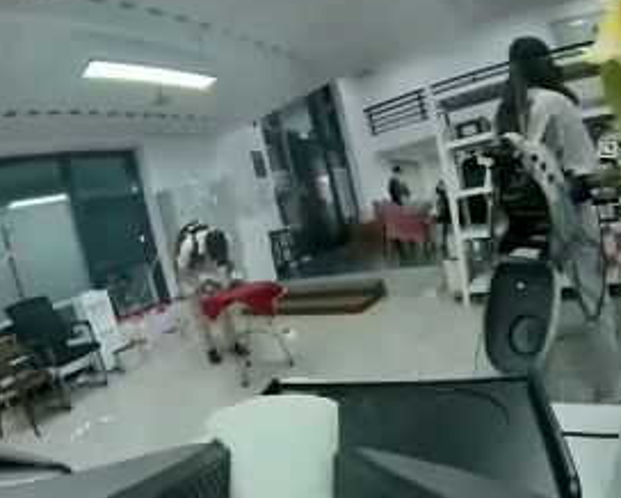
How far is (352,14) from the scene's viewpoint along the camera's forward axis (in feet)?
10.02

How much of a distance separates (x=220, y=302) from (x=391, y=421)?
2.14 m

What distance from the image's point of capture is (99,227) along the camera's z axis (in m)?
3.88

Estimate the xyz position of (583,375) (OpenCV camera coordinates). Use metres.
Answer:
(1.508, 0.655, 1.549)

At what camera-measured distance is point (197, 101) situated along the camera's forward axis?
13.407 feet

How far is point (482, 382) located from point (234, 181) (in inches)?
190.09

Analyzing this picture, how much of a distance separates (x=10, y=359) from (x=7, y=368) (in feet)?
0.27

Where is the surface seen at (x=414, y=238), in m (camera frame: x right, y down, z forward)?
(1.352, -0.145, 4.424)

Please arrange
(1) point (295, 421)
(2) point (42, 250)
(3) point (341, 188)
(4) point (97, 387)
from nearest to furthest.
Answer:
1. (1) point (295, 421)
2. (4) point (97, 387)
3. (2) point (42, 250)
4. (3) point (341, 188)

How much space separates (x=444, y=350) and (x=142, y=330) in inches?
115.28

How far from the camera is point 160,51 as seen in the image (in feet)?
9.25

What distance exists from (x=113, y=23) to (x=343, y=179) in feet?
13.47

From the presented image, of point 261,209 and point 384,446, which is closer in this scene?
point 384,446

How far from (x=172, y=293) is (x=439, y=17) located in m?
4.57

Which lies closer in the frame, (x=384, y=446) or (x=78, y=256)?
(x=384, y=446)

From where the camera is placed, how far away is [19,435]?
6.372 feet

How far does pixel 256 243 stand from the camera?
16.131ft

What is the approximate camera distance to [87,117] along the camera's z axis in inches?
141.26

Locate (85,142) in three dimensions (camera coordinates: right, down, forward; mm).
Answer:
(-2753, -1374, 3726)

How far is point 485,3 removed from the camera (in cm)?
290.1

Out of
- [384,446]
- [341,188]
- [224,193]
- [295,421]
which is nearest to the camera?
[295,421]

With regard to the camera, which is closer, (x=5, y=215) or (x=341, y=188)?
(x=5, y=215)

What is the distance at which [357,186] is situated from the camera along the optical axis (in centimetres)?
568.6
